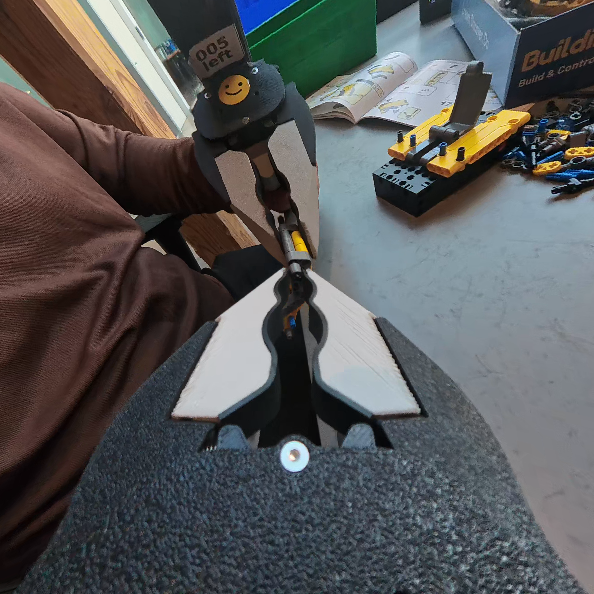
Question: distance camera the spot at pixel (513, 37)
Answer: 21.2 cm.

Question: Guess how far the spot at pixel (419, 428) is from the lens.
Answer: 6.1 cm.

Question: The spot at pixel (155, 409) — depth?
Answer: 6.4 cm.

